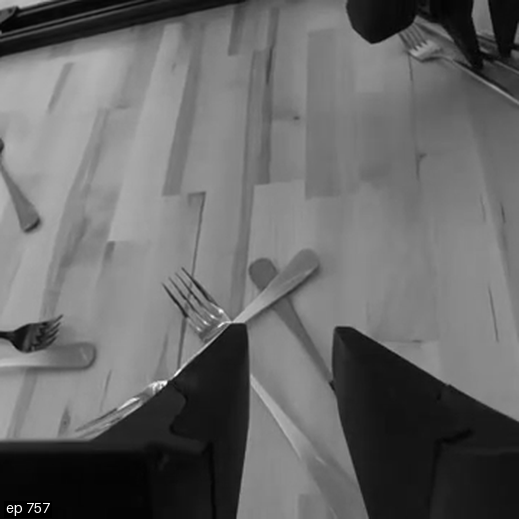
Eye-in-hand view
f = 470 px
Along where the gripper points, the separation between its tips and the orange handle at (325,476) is 4.6 inches.
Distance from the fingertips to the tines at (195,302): 9.9 inches.
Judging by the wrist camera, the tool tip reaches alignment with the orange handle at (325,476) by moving down.
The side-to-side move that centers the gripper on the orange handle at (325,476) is 1.3 inches to the right.
